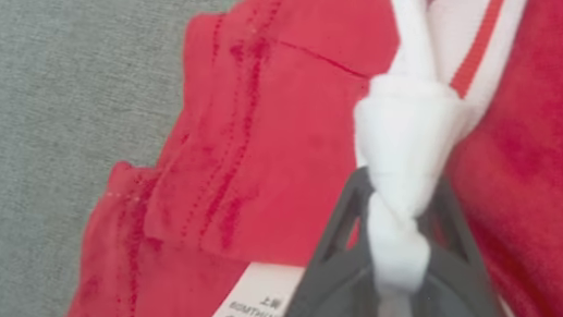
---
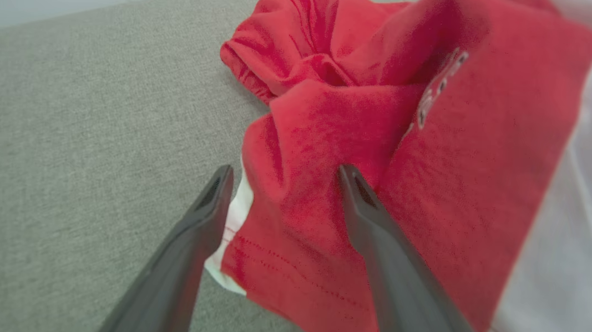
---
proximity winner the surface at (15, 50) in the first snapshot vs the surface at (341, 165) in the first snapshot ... the surface at (341, 165) in the first snapshot
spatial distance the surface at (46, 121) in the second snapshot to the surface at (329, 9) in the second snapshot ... 7.2 inches
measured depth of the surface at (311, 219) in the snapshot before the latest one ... 5.8 inches
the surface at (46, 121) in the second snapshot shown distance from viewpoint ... 5.6 inches
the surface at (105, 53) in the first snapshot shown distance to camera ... 8.8 inches
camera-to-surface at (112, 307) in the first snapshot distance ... 7.1 inches
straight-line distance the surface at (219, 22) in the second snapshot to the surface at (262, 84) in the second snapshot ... 4.1 inches
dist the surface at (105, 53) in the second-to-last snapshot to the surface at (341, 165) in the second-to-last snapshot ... 4.8 inches
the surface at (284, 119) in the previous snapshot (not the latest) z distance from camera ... 6.2 inches
